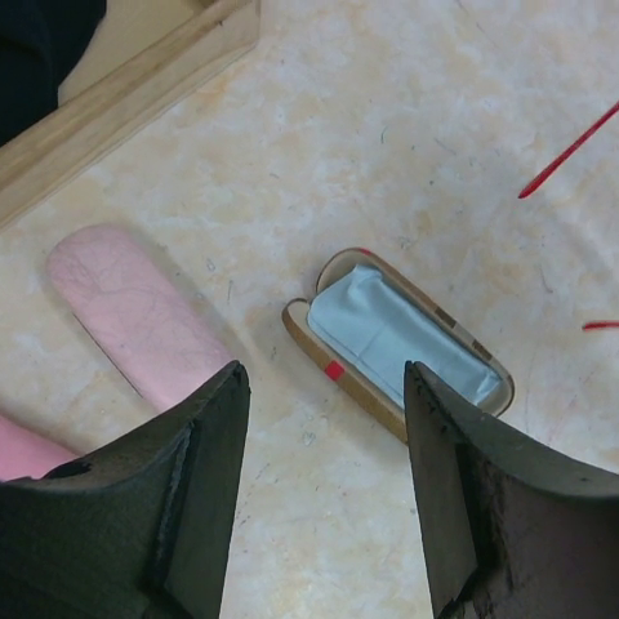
jaw tips to the light blue cloth at (361,316) forward along the tool axis - 14.6 cm.
fingertip-to-pink case at (134,315) lateral offset - 12.3 cm left.
required lateral move for the light blue cloth at (361,316) - Right.
the pink case at (134,315) camera distance - 32.1 cm.
